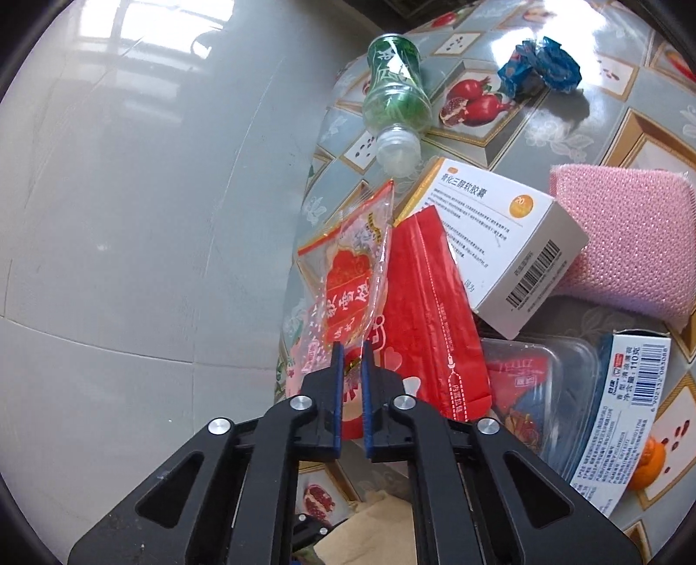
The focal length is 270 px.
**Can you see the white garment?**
Nope

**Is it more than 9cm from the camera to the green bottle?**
Yep

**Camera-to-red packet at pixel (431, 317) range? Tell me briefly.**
Approximately 13.1cm.

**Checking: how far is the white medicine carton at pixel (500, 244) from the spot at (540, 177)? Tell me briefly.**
Just about 9.3cm.

